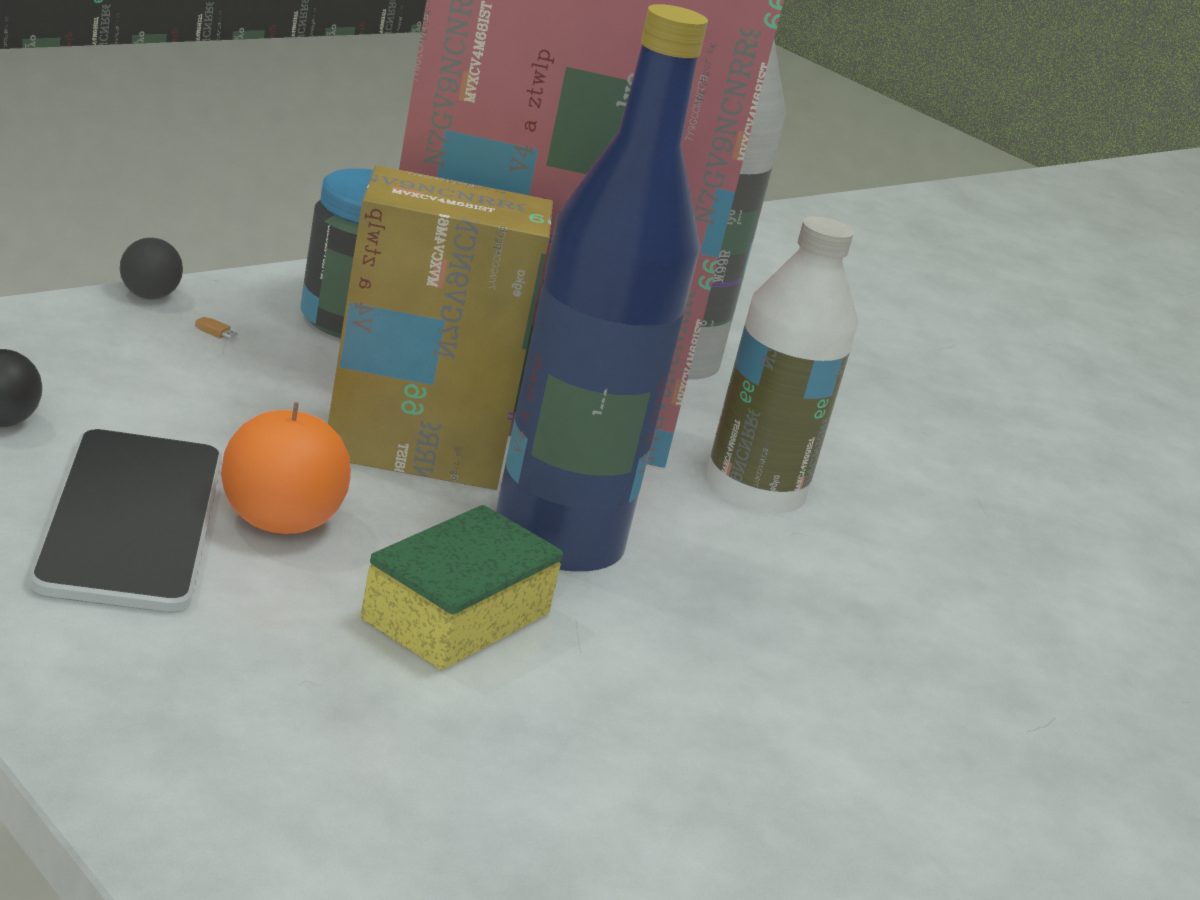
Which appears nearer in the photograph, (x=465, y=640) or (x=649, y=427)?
(x=465, y=640)

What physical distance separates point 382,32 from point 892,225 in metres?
2.89

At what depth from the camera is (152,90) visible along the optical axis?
3.65 meters

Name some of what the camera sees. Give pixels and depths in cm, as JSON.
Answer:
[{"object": "bottle", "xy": [786, 375], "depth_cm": 107.5}, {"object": "ball", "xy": [151, 268], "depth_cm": 117.5}]

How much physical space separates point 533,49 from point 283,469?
275 millimetres

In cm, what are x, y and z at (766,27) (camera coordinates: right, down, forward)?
(9.1, -23.1, 101.3)

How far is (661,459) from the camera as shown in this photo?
1.14 metres

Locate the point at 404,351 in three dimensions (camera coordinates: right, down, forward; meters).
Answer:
(-0.109, -0.055, 1.032)

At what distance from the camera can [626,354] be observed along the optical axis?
951 millimetres

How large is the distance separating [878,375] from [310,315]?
16.22 inches

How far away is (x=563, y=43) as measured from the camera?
1023 millimetres

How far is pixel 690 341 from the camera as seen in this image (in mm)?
1100

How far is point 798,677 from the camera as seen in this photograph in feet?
3.16

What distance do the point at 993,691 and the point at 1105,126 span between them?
140.63 inches

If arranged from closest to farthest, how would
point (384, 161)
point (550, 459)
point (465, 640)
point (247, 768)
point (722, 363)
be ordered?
point (247, 768) < point (465, 640) < point (550, 459) < point (722, 363) < point (384, 161)

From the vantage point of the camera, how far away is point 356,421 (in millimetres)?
1052

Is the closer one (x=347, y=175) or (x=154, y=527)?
(x=154, y=527)

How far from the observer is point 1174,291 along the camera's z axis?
1637 mm
